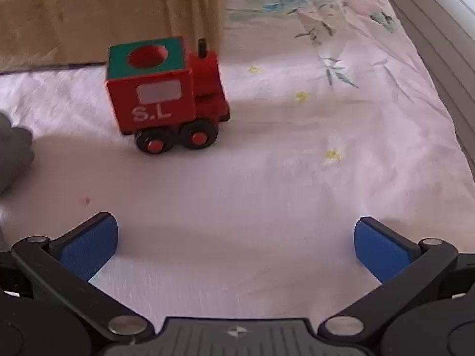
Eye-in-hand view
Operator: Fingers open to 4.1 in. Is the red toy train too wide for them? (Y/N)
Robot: N
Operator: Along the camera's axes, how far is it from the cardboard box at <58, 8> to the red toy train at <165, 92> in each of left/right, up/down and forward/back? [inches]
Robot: right 2.7, then down 2.1, then back 1.1
